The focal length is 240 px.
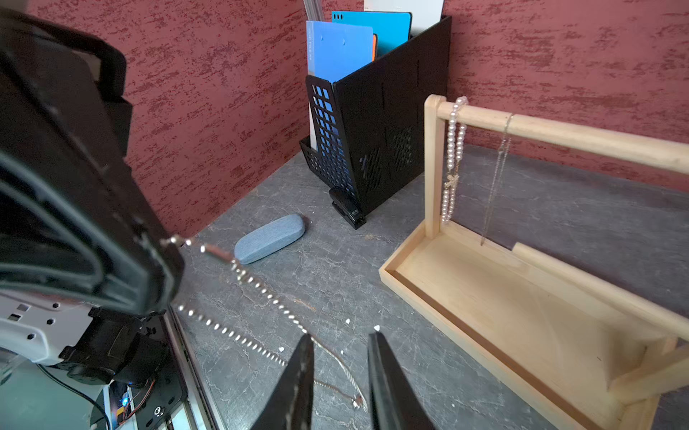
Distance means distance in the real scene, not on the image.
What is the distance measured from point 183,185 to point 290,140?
34.2 centimetres

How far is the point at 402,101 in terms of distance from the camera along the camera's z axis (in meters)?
0.427

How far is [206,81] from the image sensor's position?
1.935ft

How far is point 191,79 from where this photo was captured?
567 millimetres

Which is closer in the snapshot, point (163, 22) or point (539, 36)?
point (539, 36)

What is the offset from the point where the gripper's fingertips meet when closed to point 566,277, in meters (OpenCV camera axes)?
(0.222, 0.011, 0.142)

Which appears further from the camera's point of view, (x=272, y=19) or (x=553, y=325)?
(x=272, y=19)

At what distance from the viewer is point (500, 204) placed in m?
0.469

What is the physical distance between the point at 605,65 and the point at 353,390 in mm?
596

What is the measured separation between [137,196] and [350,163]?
0.377 metres

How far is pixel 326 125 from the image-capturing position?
438 mm

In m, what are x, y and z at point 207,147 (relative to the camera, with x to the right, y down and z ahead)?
(-0.354, -0.158, 0.644)

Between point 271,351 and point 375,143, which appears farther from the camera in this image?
point 375,143

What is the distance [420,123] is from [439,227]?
0.198 meters

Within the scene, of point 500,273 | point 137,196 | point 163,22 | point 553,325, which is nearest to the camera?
point 137,196

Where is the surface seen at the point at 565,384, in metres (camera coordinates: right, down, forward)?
(0.265, 0.191, 0.284)

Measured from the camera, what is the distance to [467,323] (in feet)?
1.148

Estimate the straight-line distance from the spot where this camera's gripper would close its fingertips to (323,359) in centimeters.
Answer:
31.8

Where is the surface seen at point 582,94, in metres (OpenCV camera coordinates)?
(0.419, -0.187, 0.416)

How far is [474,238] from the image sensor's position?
0.400 m

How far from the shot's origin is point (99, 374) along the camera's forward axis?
0.321 meters

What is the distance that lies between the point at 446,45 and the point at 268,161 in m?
0.568

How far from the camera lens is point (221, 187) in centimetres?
71.1

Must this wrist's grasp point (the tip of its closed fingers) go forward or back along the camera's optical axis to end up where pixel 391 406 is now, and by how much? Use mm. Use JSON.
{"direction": "back", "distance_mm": 33}

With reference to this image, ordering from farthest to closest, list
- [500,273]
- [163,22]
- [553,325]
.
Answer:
[163,22] → [500,273] → [553,325]

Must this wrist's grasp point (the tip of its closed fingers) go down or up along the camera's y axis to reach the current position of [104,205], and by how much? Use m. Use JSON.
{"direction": "up", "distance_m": 0.052}

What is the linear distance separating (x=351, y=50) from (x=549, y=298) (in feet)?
1.501
